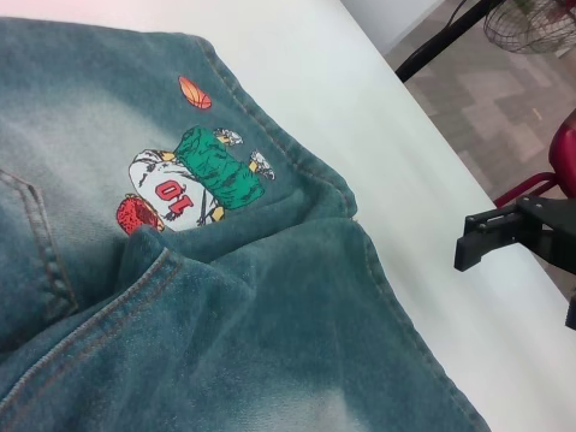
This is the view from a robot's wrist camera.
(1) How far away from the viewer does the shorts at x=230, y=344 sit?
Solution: 35.8 centimeters
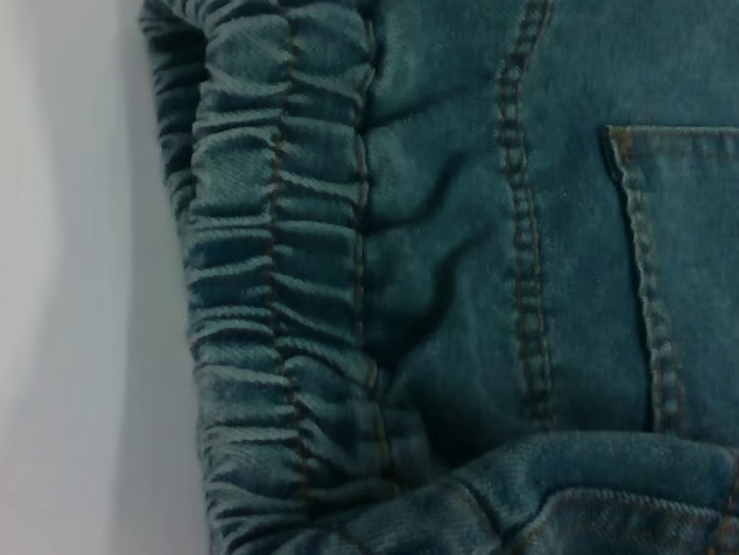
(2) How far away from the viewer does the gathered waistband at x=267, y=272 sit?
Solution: 20.1 centimeters
